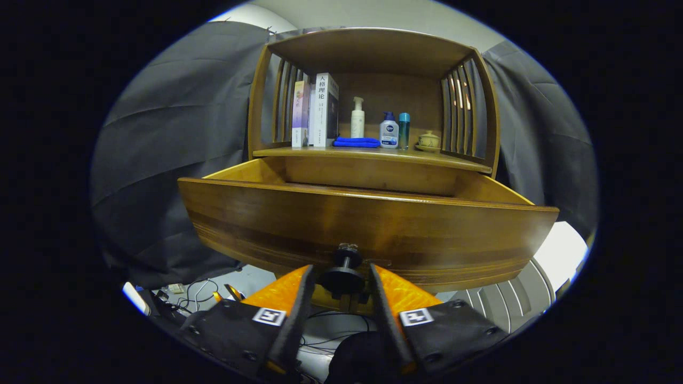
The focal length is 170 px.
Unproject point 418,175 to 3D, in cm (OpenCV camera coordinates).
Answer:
(18.4, -7.0, 41.3)

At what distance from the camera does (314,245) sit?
16.0cm

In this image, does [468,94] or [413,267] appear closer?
[413,267]

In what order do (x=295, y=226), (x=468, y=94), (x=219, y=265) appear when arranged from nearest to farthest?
(x=295, y=226), (x=468, y=94), (x=219, y=265)

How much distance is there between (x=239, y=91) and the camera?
0.68 m

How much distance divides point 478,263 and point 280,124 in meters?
0.58

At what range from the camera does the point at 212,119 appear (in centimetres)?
62.7

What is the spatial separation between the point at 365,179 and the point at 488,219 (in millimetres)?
346

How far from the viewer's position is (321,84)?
1.273 ft

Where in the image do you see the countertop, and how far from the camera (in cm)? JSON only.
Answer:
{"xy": [373, 156], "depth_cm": 30.8}

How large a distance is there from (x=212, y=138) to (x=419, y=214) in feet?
3.27

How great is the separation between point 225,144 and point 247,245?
2.701ft

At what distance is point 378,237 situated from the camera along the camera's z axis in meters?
0.14

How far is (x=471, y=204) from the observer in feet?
0.39

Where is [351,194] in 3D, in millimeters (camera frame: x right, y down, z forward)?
(4, -4, 132)

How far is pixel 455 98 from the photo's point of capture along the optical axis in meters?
0.37

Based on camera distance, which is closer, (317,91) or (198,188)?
(198,188)

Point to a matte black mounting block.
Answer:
(235, 330)

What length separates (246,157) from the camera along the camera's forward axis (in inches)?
33.08
